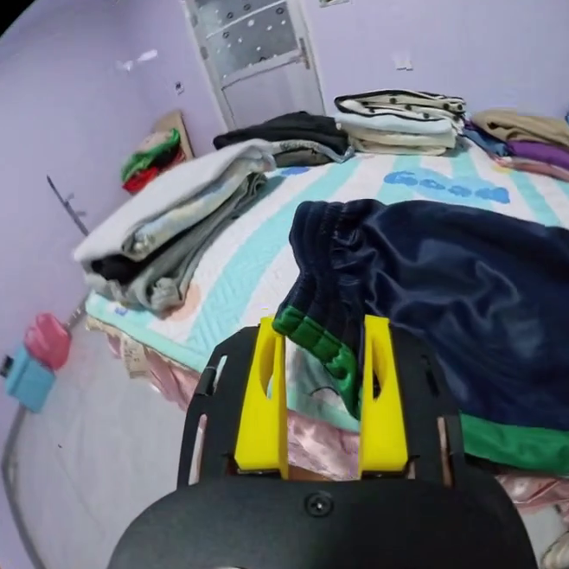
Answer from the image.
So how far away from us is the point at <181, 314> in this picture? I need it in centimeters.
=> Roughly 45.9 centimeters
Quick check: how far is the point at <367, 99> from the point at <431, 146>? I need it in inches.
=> Roughly 13.6 inches
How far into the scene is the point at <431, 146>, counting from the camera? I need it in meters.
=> Roughly 0.801 meters
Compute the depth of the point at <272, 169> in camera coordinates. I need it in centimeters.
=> Roughly 81.6 centimeters
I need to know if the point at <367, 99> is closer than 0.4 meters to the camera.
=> No
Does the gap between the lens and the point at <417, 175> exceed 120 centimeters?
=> No
